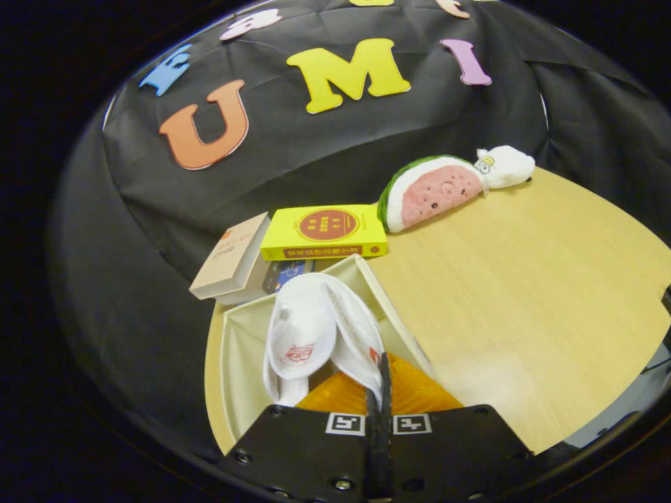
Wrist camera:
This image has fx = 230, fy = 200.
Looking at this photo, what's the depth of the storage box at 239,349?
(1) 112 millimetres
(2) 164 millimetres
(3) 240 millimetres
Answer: (3) 240 millimetres
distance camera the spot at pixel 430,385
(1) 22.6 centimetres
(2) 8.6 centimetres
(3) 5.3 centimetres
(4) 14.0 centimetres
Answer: (2) 8.6 centimetres
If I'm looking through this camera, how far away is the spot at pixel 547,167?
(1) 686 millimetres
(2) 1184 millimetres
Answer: (1) 686 millimetres
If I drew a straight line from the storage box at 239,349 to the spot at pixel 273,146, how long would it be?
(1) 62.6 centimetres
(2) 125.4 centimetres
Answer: (1) 62.6 centimetres
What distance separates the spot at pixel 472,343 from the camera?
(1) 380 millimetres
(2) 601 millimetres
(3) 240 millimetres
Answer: (3) 240 millimetres
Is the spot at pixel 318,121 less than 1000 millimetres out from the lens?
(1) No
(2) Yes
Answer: (2) Yes
